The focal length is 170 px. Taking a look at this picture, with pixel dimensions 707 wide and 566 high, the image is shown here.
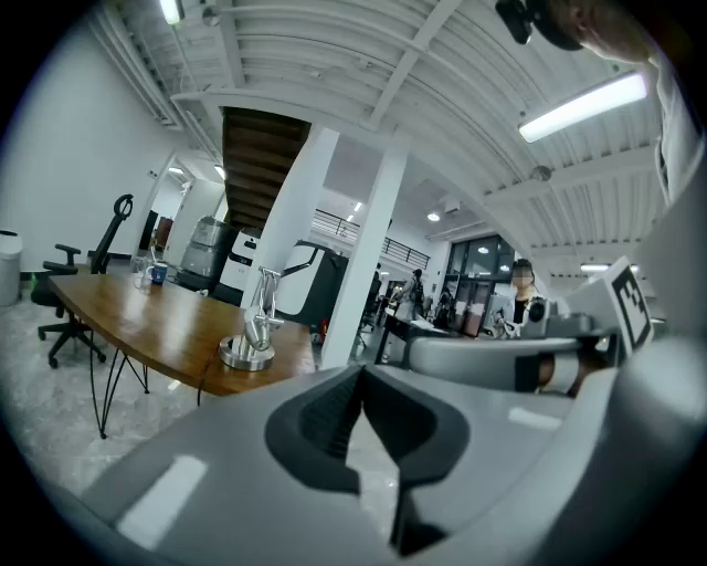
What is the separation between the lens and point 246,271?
190.6 centimetres

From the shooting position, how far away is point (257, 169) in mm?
2016

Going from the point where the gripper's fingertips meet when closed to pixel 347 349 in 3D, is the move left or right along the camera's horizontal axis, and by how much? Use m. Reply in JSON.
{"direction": "left", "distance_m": 0.083}

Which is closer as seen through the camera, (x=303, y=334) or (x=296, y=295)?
(x=303, y=334)

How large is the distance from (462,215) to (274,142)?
6144 mm

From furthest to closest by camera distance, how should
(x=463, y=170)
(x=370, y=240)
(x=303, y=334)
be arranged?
(x=463, y=170) > (x=370, y=240) > (x=303, y=334)

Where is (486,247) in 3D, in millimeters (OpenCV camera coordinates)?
(4796, -1310, 5142)

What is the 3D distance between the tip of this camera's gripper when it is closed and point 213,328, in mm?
605

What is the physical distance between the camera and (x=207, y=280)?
6.165ft

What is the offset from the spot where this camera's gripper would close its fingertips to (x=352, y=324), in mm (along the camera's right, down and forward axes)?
(-35, 300, 1266)

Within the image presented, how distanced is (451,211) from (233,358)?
21.648 ft

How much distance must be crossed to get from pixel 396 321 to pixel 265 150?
2.811 m

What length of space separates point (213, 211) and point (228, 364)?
3793 millimetres

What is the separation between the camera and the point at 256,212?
266.4 centimetres

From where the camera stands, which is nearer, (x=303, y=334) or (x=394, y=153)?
(x=303, y=334)

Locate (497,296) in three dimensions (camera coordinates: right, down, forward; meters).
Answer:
(4.595, 0.462, 4.446)

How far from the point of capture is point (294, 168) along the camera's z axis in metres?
1.431

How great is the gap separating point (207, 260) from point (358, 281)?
2209 mm

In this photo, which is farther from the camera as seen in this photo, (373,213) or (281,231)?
(281,231)

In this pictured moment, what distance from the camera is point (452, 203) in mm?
4922

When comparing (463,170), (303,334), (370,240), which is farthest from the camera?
(463,170)

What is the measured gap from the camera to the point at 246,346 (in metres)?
0.350

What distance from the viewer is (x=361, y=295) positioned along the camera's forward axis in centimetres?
138.7

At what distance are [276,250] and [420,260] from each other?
20.723ft

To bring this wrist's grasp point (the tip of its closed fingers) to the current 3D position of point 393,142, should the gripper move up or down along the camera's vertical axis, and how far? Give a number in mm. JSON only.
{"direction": "up", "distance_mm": 1552}

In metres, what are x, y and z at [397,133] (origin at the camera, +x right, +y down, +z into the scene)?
(0.452, -1.653, 1.444)

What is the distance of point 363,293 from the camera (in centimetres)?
139.2
